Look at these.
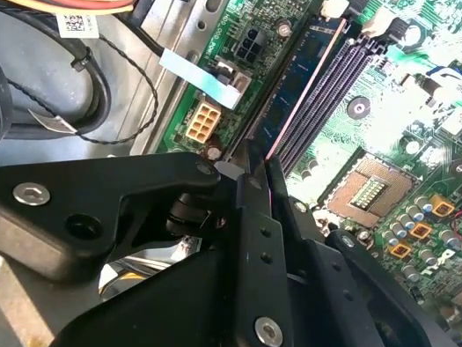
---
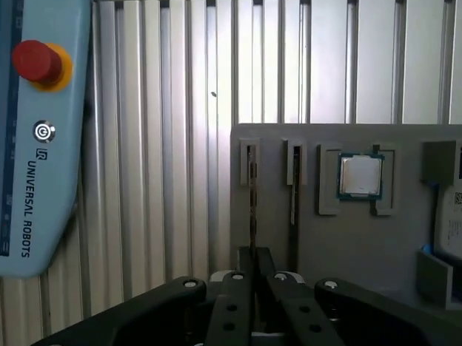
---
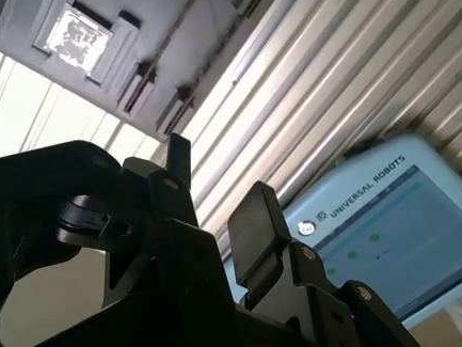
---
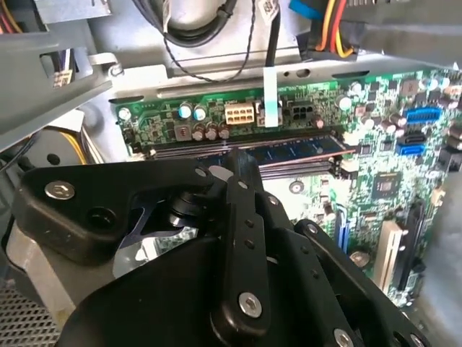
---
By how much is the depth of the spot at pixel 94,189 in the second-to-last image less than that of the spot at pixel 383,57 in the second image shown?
5.7 in.

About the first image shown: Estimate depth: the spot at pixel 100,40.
6.5 in.

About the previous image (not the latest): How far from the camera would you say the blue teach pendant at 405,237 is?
16.3 in.

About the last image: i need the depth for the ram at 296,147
7.3 in.

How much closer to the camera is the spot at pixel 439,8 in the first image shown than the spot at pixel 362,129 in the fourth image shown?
2.2 in.

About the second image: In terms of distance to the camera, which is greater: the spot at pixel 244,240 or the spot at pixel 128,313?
The spot at pixel 244,240.

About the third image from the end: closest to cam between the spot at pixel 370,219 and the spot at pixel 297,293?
The spot at pixel 297,293.

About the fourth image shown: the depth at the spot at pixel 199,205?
4.3 in.

